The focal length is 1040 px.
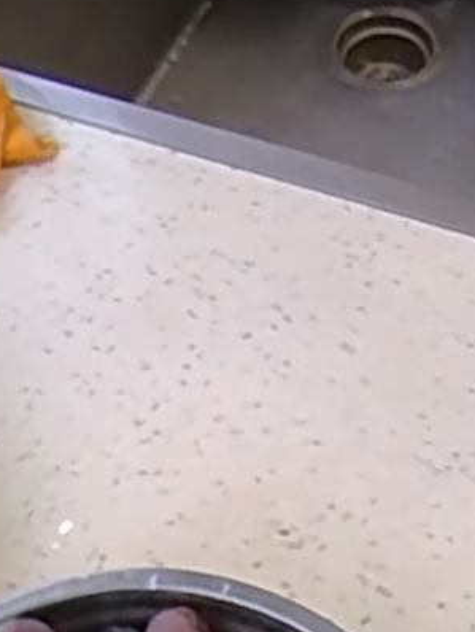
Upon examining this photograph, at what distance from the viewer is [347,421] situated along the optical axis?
44.8 cm

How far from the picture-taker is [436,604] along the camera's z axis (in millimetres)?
403

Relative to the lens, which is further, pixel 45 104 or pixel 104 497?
pixel 45 104

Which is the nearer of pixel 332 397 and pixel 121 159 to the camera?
pixel 332 397

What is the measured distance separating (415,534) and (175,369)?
12.8cm

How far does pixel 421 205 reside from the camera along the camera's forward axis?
0.50 meters

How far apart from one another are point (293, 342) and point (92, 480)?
0.11m

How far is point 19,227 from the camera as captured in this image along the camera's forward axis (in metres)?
0.52

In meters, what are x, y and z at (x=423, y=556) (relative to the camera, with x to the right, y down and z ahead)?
(0.074, 0.096, 0.413)

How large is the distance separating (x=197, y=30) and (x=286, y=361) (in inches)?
19.16

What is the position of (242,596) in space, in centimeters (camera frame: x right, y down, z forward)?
(0.2, 9.4, 35.3)

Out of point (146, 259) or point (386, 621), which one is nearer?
point (386, 621)

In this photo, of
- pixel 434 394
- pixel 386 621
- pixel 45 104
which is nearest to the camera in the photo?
pixel 386 621

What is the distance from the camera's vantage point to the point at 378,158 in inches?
32.89

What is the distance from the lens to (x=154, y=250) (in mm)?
504

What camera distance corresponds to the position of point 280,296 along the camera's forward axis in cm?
48.4

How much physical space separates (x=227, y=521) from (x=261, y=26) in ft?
1.83

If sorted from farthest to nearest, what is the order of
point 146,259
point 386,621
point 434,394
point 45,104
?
point 45,104 > point 146,259 > point 434,394 > point 386,621

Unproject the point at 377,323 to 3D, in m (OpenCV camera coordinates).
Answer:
(0.064, 0.003, 0.472)

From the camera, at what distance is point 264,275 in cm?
49.2

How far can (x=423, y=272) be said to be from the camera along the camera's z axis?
19.10 inches

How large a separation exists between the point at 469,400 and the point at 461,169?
0.42 m

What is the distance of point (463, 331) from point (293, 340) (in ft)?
0.25
